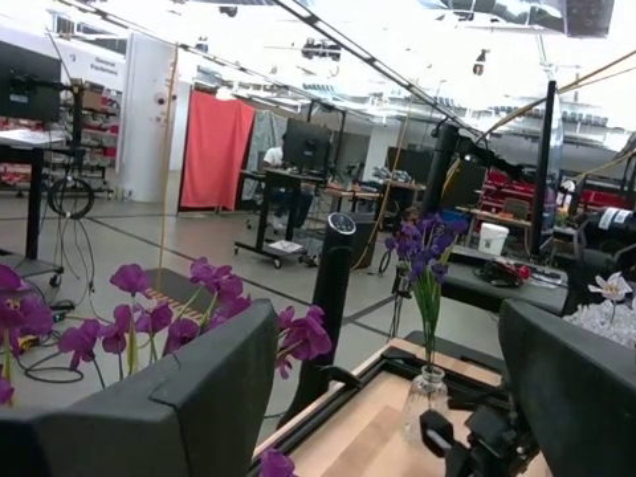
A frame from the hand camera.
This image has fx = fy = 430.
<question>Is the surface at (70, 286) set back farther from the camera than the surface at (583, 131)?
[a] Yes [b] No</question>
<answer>[b] No</answer>
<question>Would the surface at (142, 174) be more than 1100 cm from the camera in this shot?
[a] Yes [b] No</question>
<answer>[b] No</answer>
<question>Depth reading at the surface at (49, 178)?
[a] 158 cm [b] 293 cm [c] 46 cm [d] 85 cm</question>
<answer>[b] 293 cm</answer>
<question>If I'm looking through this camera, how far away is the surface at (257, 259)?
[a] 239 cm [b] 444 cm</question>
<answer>[b] 444 cm</answer>
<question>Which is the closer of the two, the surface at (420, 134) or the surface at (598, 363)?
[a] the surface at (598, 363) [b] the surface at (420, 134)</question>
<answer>[a] the surface at (598, 363)</answer>
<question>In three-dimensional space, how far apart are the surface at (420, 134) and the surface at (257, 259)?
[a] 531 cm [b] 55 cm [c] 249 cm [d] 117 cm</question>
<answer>[c] 249 cm</answer>
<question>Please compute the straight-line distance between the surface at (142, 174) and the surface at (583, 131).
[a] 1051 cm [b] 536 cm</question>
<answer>[b] 536 cm</answer>
